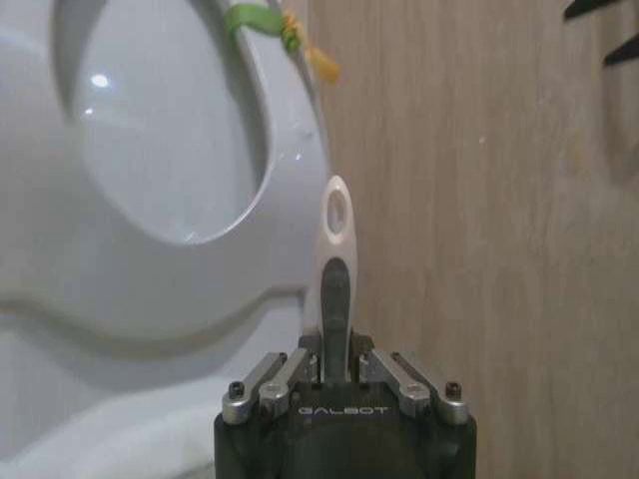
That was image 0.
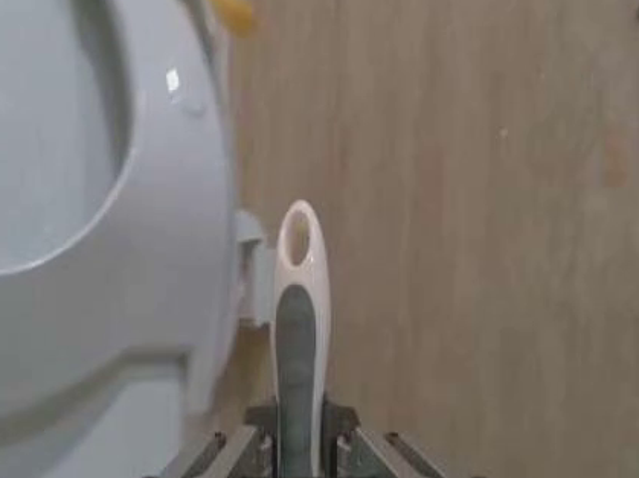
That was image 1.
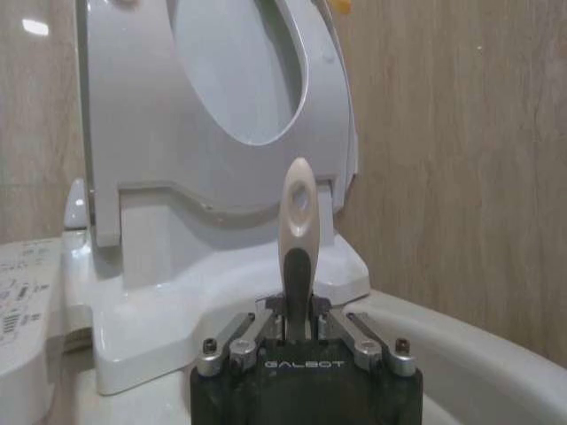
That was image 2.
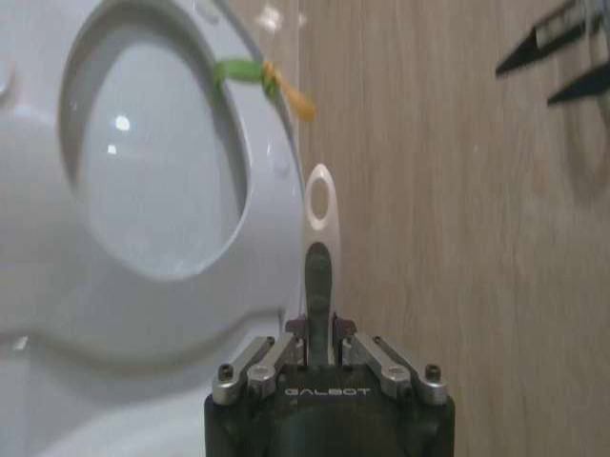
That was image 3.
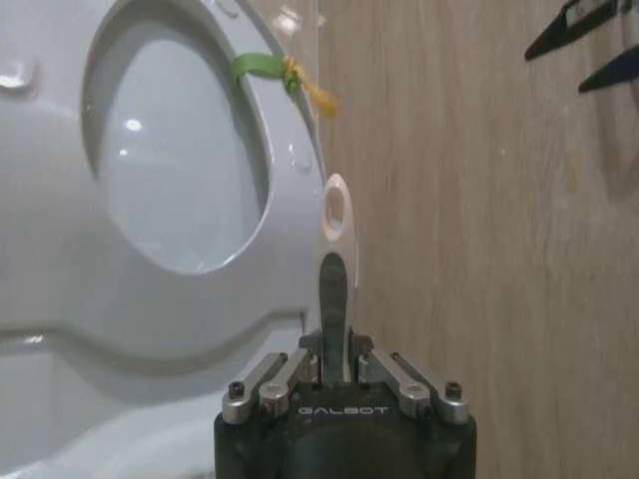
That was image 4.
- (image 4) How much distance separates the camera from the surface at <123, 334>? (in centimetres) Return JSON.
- {"result_cm": 31.5}
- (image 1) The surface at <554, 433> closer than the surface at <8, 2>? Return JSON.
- {"result": false}
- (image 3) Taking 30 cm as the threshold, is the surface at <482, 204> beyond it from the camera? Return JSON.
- {"result": true}
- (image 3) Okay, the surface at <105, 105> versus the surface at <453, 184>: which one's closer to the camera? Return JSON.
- {"result": "surface at <105, 105>"}
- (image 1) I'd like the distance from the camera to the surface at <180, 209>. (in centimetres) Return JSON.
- {"result_cm": 38.0}
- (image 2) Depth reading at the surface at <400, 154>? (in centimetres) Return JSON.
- {"result_cm": 76.1}
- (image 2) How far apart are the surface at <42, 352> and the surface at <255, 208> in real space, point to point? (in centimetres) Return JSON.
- {"result_cm": 28.0}
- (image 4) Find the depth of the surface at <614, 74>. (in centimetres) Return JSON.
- {"result_cm": 31.9}
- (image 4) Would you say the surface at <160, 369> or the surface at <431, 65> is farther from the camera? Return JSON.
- {"result": "surface at <431, 65>"}
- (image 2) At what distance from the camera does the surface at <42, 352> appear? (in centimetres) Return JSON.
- {"result_cm": 15.8}
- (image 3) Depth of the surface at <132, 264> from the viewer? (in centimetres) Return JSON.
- {"result_cm": 31.2}
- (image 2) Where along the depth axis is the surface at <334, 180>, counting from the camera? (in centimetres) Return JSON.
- {"result_cm": 48.0}
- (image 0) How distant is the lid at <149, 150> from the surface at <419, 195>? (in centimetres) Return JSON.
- {"result_cm": 51.4}
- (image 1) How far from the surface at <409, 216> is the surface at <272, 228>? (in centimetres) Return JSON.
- {"result_cm": 26.2}
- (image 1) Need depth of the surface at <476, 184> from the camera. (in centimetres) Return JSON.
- {"result_cm": 61.6}
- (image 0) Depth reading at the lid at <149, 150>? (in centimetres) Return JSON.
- {"result_cm": 35.8}
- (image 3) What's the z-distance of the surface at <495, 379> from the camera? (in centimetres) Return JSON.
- {"result_cm": 53.3}
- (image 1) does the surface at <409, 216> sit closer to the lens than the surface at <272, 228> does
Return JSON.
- {"result": true}
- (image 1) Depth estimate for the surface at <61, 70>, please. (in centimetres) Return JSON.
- {"result_cm": 40.0}
